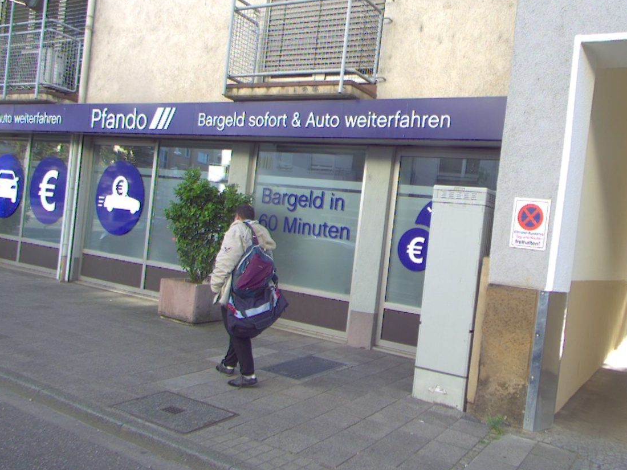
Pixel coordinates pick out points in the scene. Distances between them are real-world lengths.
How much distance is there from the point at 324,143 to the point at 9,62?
6514mm

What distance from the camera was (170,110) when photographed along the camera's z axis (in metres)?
8.37

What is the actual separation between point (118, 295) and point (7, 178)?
164 inches

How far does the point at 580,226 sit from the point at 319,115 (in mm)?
3422

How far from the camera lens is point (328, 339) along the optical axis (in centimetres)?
717

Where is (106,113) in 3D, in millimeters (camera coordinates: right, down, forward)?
(-3131, -1788, 9182)

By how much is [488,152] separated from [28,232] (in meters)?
8.81

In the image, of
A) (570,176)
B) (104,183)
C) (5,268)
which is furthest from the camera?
(5,268)

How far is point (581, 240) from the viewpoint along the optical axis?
4944mm

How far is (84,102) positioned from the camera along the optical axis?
33.6ft

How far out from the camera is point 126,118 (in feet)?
29.3

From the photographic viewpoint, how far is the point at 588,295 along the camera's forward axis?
583cm

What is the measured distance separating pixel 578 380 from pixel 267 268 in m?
3.64

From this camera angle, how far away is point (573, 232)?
445cm

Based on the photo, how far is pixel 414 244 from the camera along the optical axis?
6661mm

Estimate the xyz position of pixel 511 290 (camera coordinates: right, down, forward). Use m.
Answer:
(1.63, 0.44, 4.45)

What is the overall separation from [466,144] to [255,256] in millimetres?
2704

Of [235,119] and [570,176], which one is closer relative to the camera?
[570,176]

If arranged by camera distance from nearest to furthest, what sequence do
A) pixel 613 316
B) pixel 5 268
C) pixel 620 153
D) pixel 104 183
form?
1. pixel 620 153
2. pixel 613 316
3. pixel 104 183
4. pixel 5 268

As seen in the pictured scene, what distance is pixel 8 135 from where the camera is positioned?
12.4 m

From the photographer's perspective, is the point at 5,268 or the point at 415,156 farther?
the point at 5,268

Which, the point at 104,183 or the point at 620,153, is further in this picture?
the point at 104,183

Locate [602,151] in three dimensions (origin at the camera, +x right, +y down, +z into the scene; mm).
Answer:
(3073, -861, 5701)
